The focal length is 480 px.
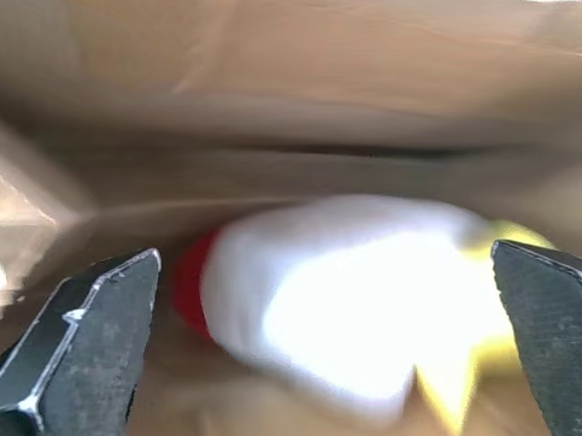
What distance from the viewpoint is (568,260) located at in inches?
3.29

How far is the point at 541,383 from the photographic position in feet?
0.29

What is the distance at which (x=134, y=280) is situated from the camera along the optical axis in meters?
0.09

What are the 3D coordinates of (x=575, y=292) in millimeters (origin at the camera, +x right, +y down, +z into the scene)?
(45, 12, 76)

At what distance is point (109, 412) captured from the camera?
0.243 feet

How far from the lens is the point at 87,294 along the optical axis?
73 mm

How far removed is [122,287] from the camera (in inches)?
3.29

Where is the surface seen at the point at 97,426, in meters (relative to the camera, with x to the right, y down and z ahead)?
(-0.029, 0.031, 0.070)

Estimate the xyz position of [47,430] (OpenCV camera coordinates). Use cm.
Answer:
(-3.0, 2.7, 5.8)

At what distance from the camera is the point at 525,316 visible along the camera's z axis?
0.304 ft

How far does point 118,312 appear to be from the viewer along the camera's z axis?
0.08m

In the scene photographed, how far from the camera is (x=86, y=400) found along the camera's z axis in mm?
67
